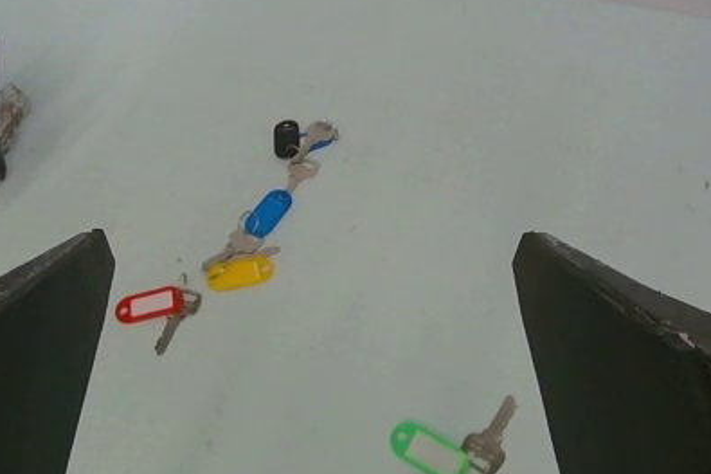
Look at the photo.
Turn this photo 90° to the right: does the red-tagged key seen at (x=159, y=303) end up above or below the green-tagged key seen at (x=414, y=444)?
above

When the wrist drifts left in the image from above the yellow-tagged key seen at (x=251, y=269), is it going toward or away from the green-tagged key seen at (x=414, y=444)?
away from

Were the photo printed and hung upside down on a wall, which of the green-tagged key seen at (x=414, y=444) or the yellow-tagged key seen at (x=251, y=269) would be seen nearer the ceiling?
the green-tagged key

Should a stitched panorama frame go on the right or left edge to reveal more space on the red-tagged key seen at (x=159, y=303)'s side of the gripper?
left

